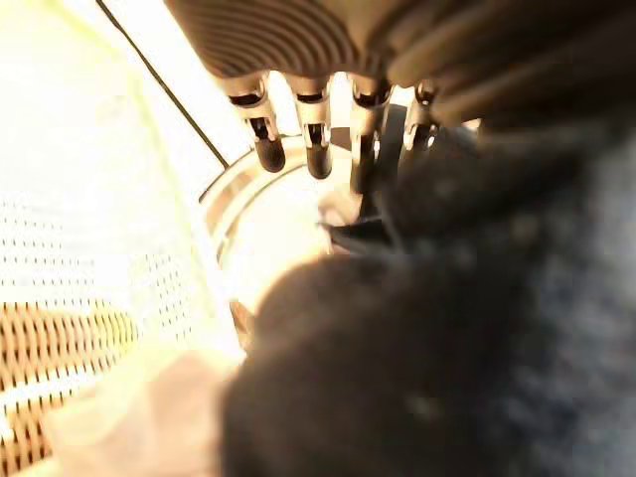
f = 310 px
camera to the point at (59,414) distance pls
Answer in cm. 13.8cm or so.
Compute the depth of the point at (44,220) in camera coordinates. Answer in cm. I'd say 24.8cm.
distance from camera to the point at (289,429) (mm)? Maybe 70mm.
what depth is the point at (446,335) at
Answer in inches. 2.2in from the camera.
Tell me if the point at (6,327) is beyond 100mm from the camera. Yes.
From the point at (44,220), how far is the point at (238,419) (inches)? I'd say 10.8in.
